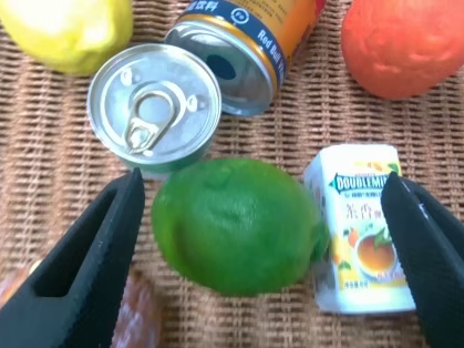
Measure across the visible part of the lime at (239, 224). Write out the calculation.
True size ≈ 5.7 cm
Edge pixels: (239, 157), (239, 296)
Apparent size = 296 − 157 = 139 px
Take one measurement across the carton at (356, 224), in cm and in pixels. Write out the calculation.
True size ≈ 8.0 cm
Edge pixels: (348, 144), (366, 313)
Apparent size = √((366 − 348)² + (313 − 144)²) = 170 px
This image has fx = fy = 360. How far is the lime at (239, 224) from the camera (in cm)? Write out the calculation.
Distance = focal length × true size / apparent size = 360 × 5.7 / 139 = 14.8 cm
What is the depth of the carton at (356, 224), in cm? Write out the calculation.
Distance = focal length × true size / apparent size = 360 × 8.0 / 170 = 16.9 cm
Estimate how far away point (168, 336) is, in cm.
18.9
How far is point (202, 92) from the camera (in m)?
0.184
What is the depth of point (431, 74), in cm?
19.3
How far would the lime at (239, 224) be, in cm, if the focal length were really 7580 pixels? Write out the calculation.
Distance = focal length × true size / apparent size = 7580 × 5.7 / 139 = 310.8 cm
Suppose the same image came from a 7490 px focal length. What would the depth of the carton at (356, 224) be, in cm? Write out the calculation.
Distance = focal length × true size / apparent size = 7490 × 8.0 / 170 = 352.5 cm
